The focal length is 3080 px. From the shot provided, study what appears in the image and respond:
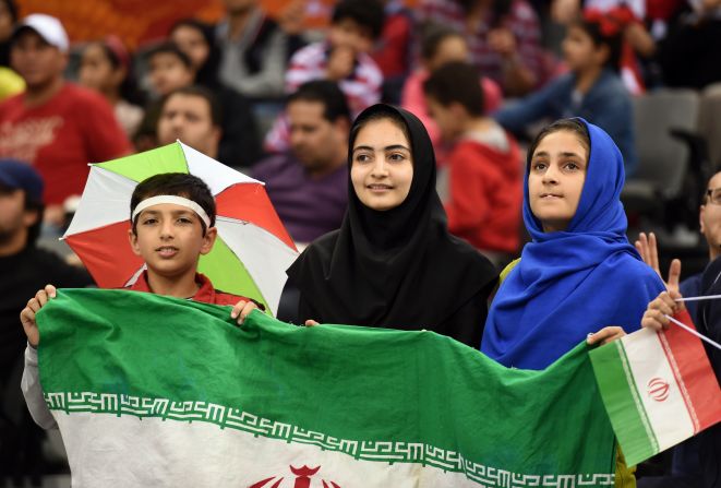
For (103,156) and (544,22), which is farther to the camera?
(544,22)

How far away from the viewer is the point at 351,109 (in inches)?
785

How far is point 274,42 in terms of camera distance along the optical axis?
21687 mm

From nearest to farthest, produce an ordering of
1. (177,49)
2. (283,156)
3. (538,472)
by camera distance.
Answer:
(538,472)
(283,156)
(177,49)

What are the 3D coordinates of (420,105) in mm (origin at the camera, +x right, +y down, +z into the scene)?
(383, -884, 19672)

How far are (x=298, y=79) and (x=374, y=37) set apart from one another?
826 millimetres

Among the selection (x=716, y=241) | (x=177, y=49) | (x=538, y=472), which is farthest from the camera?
(x=177, y=49)

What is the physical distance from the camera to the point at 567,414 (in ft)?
31.1

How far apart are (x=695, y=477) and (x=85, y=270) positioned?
437 centimetres

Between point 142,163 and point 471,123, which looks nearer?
point 142,163

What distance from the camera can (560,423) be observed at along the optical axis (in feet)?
31.1

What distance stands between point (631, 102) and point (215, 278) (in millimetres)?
7380

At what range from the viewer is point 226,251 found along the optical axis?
39.0ft

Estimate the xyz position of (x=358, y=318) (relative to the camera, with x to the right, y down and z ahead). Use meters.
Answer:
(-0.01, 0.26, 10.90)

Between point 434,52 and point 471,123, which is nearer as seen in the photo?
point 471,123

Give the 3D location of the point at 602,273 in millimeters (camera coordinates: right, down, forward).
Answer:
(790, 96, 10062)

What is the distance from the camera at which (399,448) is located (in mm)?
9836

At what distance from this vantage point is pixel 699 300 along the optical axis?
10.5 m

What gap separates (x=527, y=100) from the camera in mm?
20297

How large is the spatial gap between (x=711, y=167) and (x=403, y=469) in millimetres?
9063

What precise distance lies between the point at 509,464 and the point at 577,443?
8.8 inches

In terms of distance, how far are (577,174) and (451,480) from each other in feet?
4.34

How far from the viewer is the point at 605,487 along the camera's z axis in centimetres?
934
